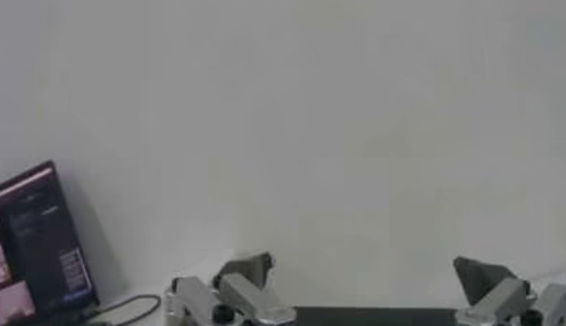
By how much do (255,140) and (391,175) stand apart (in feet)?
0.718

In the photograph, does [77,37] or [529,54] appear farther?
[77,37]

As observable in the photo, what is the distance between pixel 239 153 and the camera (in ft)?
2.476

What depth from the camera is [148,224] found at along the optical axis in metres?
0.828

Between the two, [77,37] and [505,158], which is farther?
[77,37]

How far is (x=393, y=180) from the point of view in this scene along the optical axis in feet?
2.250

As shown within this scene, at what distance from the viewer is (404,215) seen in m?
0.689

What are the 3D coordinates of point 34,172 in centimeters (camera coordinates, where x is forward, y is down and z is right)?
(85.1, 1.6, -41.5)

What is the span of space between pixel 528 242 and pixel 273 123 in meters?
0.417

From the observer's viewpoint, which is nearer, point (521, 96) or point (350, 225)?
point (521, 96)

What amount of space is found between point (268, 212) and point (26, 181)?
425 mm

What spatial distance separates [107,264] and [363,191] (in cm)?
47.5

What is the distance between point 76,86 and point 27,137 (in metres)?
0.138

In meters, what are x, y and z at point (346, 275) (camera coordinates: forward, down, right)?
(0.734, 0.176, 0.101)

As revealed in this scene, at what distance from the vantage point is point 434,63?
0.638m

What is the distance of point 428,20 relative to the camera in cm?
62.9

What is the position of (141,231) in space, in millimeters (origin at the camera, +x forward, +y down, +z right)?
(835, 115, -236)

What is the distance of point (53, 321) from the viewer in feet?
2.783

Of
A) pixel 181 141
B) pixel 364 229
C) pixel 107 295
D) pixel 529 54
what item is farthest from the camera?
pixel 107 295

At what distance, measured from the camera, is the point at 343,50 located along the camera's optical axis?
2.215ft

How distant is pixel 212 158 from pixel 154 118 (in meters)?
0.117

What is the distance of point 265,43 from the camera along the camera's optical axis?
2.333 ft

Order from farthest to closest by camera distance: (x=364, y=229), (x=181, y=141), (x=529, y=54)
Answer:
(x=181, y=141) > (x=364, y=229) > (x=529, y=54)
